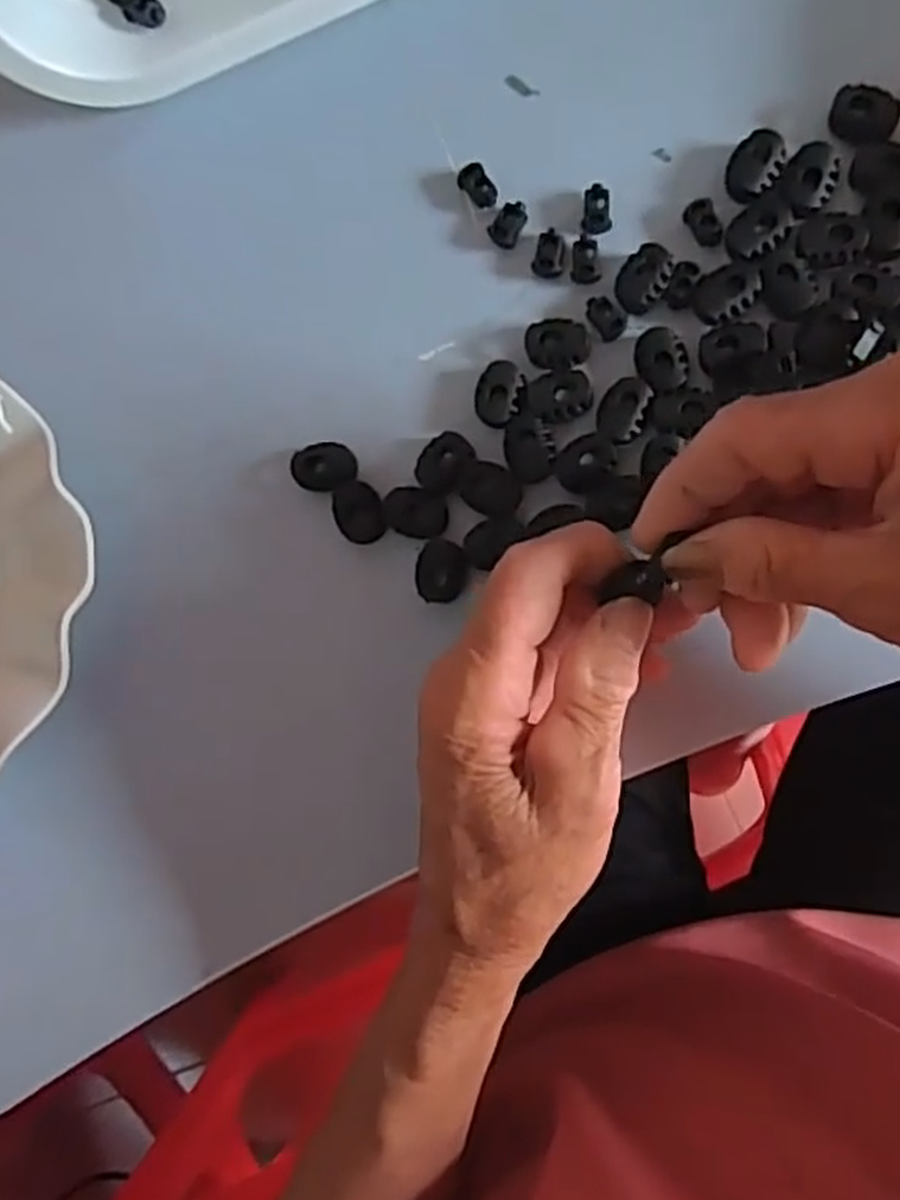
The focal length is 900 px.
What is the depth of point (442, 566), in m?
0.308
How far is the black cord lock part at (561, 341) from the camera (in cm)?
30.7
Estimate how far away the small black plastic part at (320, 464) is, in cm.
31.7
